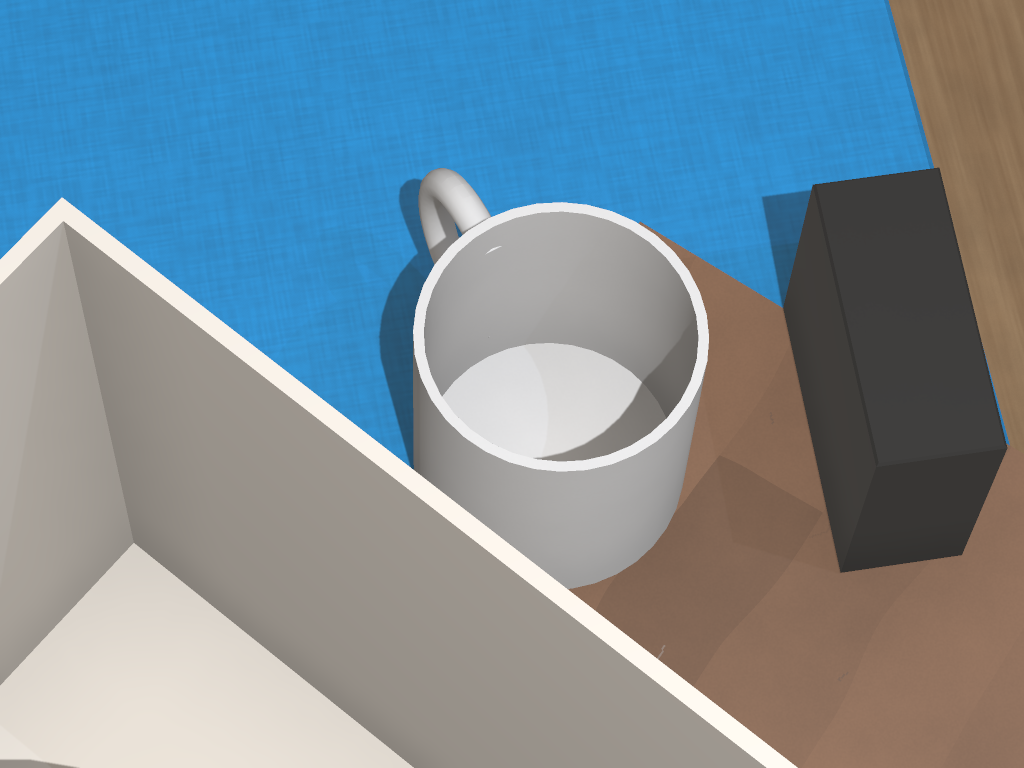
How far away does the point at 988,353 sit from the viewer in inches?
80.26

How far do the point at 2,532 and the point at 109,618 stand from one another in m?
0.095

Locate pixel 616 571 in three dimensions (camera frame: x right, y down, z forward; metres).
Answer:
(0.032, 0.057, 0.995)

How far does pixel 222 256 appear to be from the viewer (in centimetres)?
103.7

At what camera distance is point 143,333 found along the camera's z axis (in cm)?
82.1

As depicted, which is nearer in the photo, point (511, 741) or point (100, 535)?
point (511, 741)

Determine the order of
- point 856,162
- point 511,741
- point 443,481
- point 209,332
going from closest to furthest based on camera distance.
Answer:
point 209,332
point 511,741
point 443,481
point 856,162

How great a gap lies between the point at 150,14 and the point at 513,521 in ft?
0.768

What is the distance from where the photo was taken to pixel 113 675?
0.977 metres

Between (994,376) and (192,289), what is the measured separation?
42.40 inches

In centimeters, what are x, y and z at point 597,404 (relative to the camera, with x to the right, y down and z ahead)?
(2.6, 0.6, 101.5)

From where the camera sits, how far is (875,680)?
0.986 meters

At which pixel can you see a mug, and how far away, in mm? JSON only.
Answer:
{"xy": [555, 376], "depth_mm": 1019}

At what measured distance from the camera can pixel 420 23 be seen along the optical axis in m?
1.073

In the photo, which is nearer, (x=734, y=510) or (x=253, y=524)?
(x=253, y=524)

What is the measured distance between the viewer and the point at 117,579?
0.989 m

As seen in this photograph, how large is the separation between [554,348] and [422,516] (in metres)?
0.250

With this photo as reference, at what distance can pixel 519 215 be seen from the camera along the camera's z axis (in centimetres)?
94.0
